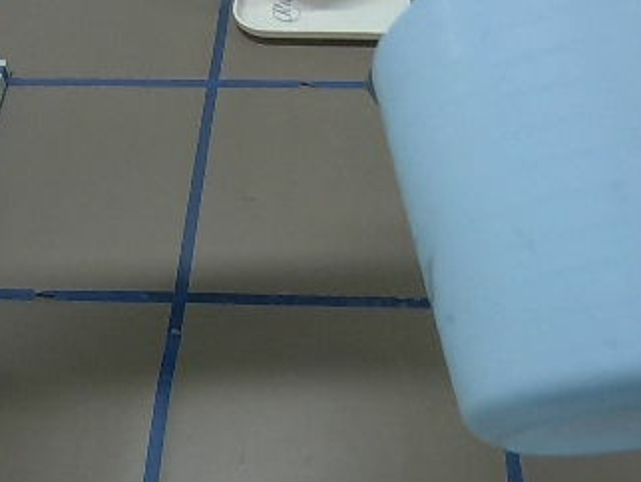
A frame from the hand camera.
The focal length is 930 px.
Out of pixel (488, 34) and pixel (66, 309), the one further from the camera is pixel (66, 309).
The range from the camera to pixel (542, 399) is 15.9 centimetres.
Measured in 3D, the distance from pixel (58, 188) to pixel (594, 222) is 67.0 centimetres.
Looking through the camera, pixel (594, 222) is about 16.1 centimetres away.
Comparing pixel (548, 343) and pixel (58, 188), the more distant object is pixel (58, 188).
